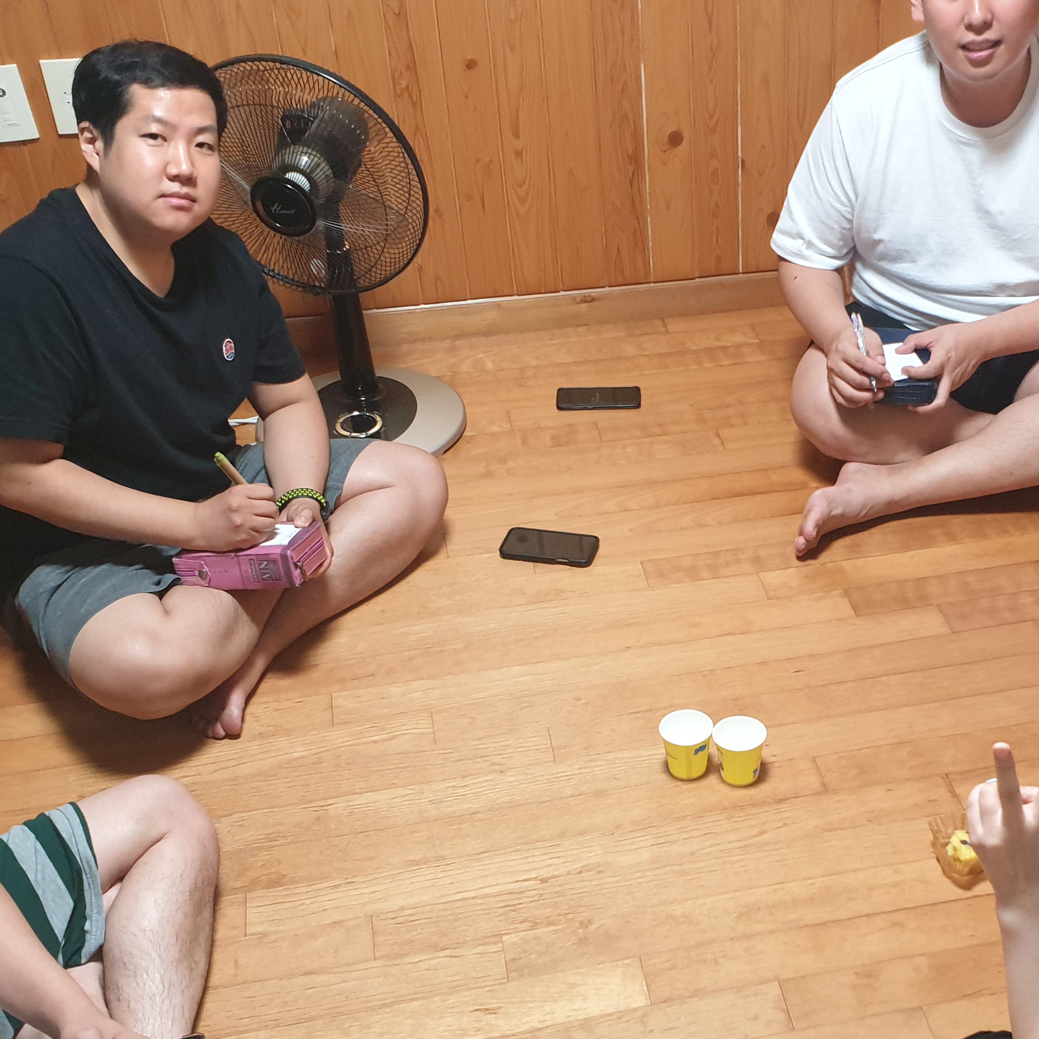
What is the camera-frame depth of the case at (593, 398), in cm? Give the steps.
Opposite edges: (555, 399), (641, 397)
Physical span across the view ≈ 16.0 cm
Span in the image = √((641 - 555)² + (399 - 397)²) = 86 px
Focal length ≈ 1610 px
Distance from the camera = focal length × physical span / span in the image = 1610 × 16.0 / 86 = 299.5 cm
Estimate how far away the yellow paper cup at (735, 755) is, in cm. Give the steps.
Opposite edges: (739, 715), (739, 785)
Physical span across the view ≈ 9.3 cm
Span in the image = 785 - 715 = 70 px
Distance from the camera = focal length × physical span / span in the image = 1610 × 9.3 / 70 = 213.9 cm
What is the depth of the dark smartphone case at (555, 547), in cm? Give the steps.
Opposite edges: (502, 542), (597, 551)
Physical span across the view ≈ 15.3 cm
Span in the image = √((597 - 502)² + (551 - 542)²) = 95 px
Distance from the camera = focal length × physical span / span in the image = 1610 × 15.3 / 95 = 259.3 cm
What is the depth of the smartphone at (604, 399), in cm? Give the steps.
Opposite edges: (555, 399), (641, 397)
Physical span across the view ≈ 16.0 cm
Span in the image = √((641 - 555)² + (399 - 397)²) = 86 px
Distance from the camera = focal length × physical span / span in the image = 1610 × 16.0 / 86 = 299.5 cm
